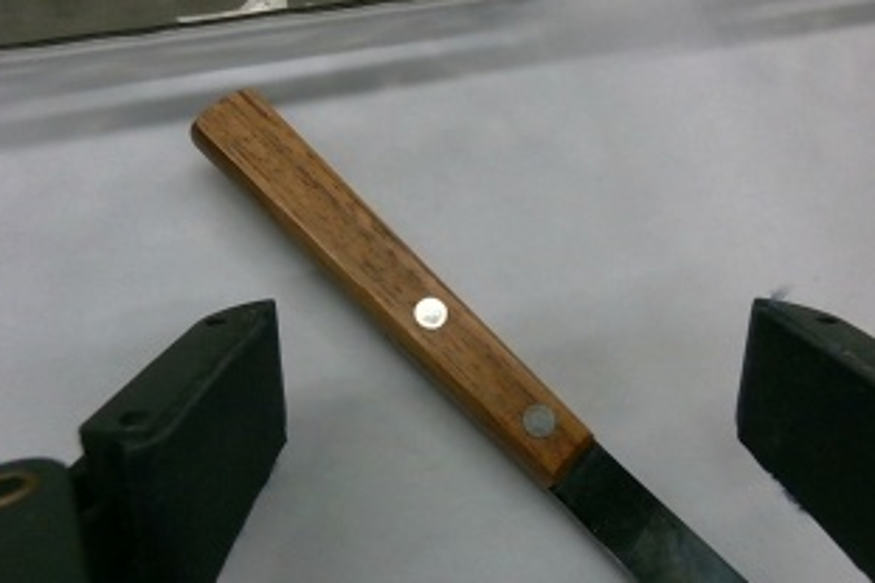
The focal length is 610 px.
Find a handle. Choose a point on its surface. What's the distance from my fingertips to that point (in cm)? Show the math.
Where the fingertips would meet: pixel (515, 331), depth ≈ 11.4 cm
Handle: pixel (246, 139), depth ≈ 12.0 cm
Ahead = object depth - fingertip depth = 12.0 - 11.4 = 0.6 cm
Right of the fingertips ≈ -5.2 cm
Down from the fingertips ≈ -3.7 cm
Distance = sqrt(ahead^2 + right^2 + down^2) = sqrt(0.6^2 + (-5.2)^2 + (-3.7)^2) = 6.4 cm
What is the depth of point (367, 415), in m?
0.115
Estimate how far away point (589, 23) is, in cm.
16.0
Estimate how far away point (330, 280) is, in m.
0.125
